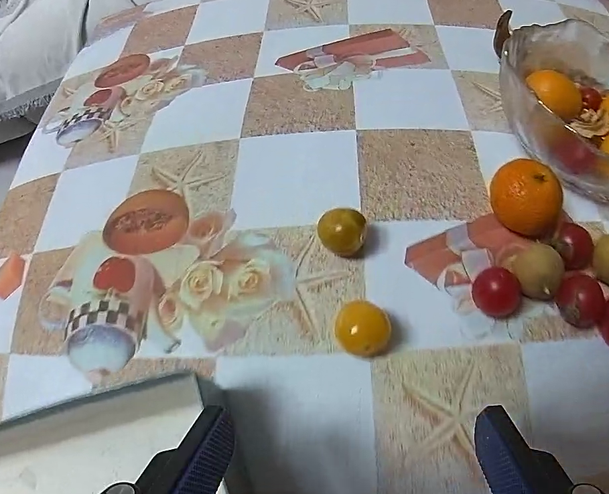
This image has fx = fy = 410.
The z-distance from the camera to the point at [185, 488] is 7.7 cm.
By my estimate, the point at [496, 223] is 18.8 cm from the camera.
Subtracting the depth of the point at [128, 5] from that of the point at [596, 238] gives -49.1 cm.
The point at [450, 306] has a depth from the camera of 17.0 cm.
